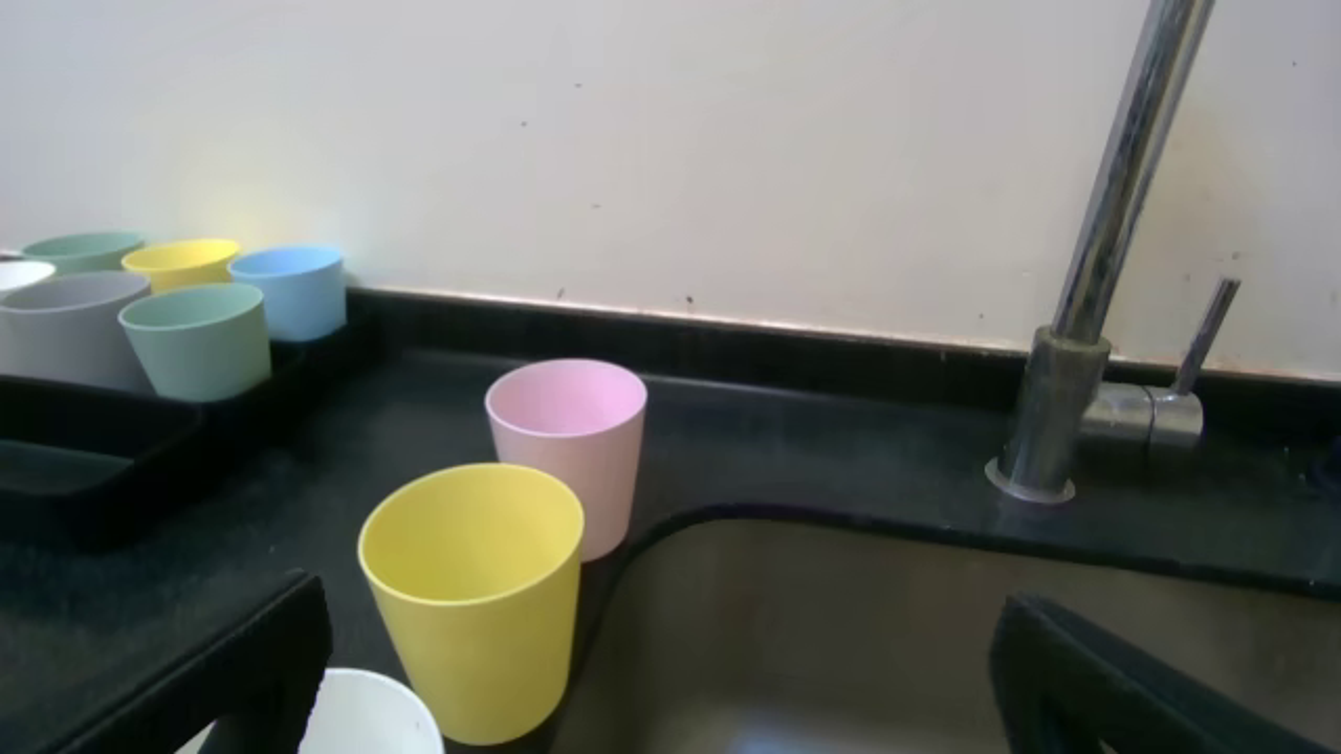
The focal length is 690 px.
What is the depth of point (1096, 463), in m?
0.413
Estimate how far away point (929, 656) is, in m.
0.380
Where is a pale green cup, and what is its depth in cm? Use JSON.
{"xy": [198, 336], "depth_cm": 38.6}
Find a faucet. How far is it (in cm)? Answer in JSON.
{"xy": [1073, 407], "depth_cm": 35.6}
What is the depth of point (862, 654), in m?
0.386
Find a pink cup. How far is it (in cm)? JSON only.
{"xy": [566, 405], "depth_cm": 35.1}
